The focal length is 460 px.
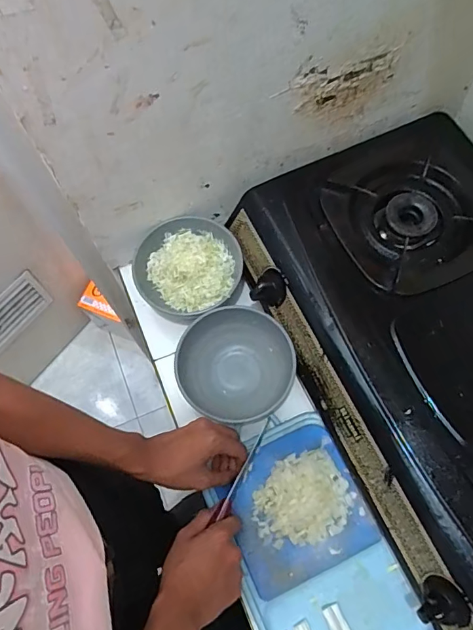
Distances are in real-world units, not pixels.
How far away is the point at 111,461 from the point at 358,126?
0.575m

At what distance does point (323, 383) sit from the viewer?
61.0cm

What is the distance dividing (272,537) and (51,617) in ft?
1.034

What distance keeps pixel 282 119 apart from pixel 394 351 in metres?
0.335

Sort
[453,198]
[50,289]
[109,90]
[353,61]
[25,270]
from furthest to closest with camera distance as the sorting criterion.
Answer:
[50,289]
[25,270]
[453,198]
[353,61]
[109,90]

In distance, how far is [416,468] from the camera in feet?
1.715

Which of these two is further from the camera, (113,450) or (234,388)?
(234,388)

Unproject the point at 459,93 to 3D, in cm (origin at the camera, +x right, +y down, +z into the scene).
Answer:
(35.1, -34.7, 72.7)

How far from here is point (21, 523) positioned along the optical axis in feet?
1.129

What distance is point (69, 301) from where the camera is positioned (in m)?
1.387

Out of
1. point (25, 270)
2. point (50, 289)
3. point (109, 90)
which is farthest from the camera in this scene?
point (50, 289)

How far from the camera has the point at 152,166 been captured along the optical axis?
0.591 metres

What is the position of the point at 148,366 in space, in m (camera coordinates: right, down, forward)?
(-0.291, 0.170, 1.527)

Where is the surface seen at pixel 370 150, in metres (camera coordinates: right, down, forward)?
(0.195, -0.240, 0.673)

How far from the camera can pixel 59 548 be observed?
14.47 inches

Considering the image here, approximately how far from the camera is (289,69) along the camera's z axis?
542mm

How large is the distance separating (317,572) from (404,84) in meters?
0.666

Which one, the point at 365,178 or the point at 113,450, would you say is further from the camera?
the point at 365,178

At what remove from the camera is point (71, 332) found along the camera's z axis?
1.524 metres

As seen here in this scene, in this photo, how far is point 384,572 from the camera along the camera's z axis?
587 mm

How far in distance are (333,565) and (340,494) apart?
0.085m

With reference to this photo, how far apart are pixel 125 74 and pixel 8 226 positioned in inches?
27.77
